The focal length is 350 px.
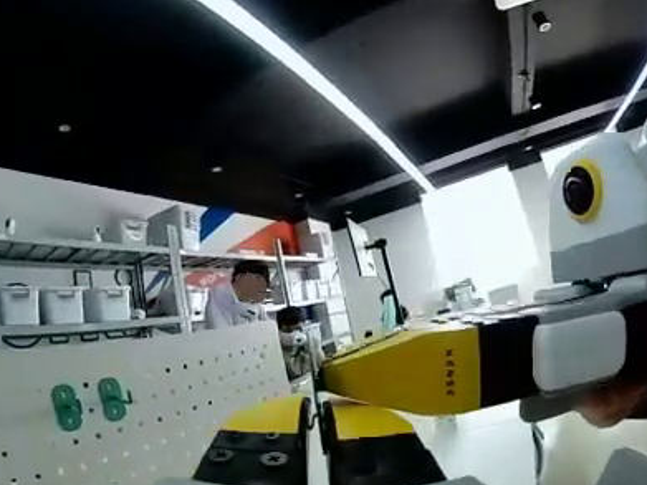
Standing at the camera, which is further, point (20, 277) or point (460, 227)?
point (460, 227)

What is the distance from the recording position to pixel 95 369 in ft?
0.868

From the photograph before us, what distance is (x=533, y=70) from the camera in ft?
9.988

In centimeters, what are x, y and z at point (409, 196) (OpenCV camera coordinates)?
(147.8, -78.7, 584.6)

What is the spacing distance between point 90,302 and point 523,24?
4.194 meters

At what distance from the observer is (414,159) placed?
493.7cm

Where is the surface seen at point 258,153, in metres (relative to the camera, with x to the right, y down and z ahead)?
(-0.693, -0.960, 3.640)

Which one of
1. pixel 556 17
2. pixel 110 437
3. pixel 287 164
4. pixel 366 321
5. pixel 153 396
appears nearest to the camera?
pixel 110 437

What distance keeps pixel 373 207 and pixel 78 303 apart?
4950 millimetres

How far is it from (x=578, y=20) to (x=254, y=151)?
376.8 centimetres

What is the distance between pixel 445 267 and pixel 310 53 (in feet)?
13.328

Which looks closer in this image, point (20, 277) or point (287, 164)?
point (20, 277)

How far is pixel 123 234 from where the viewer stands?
8.027 ft

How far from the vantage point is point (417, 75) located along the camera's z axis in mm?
3043

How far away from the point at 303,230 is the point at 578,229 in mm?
5268

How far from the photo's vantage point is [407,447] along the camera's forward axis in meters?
0.075

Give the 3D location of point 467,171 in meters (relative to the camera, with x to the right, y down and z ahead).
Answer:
(2.396, -1.163, 5.384)

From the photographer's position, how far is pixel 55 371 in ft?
0.746

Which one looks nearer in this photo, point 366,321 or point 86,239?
point 86,239

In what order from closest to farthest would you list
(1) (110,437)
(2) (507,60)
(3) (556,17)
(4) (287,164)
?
(1) (110,437)
(3) (556,17)
(2) (507,60)
(4) (287,164)

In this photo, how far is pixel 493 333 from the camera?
88 millimetres

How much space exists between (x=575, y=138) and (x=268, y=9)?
5368mm

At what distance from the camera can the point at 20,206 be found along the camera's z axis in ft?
6.600
